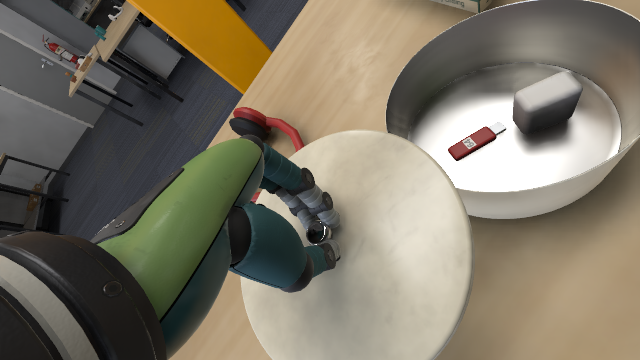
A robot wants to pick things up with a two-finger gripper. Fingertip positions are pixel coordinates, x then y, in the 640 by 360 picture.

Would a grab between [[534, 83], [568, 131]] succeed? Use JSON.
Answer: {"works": true}

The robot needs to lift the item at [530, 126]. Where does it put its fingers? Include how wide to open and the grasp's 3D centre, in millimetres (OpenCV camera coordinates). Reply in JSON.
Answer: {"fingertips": [[517, 88], [575, 133]], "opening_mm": 72, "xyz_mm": [223, -70, 251]}

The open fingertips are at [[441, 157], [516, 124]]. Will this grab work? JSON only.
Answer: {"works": false, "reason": "blocked"}

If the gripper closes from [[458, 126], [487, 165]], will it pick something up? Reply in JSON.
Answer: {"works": true}

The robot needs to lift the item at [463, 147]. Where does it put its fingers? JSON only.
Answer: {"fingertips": [[461, 126], [487, 162]]}

